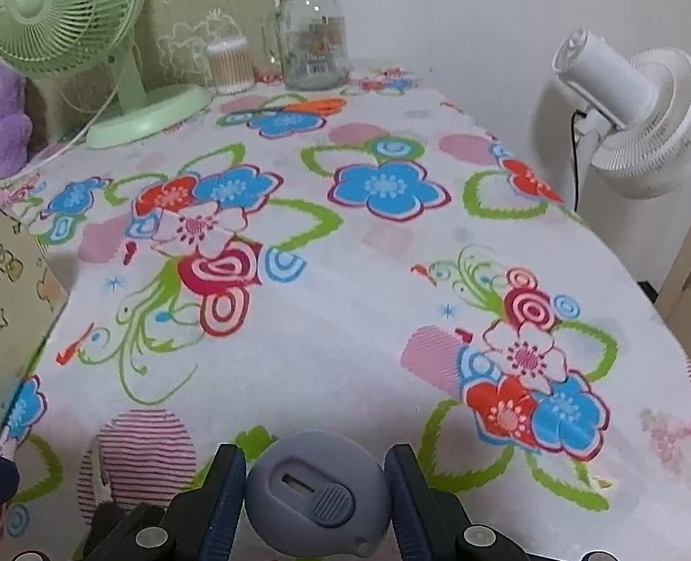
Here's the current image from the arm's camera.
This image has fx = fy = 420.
please estimate depth for the spot at (500, 223)
(in m) No need to be exact. Just the number.
0.25
please estimate depth for the grey-blue gadget near (318, 494)
(in m) No need to be exact. Just the number.
0.10
please estimate depth for the spot at (59, 203)
(in m) No need to be exact. Just the number.
0.34
please estimate depth for the spot at (612, 127)
(in m) No need to be exact. Just the number.
0.54
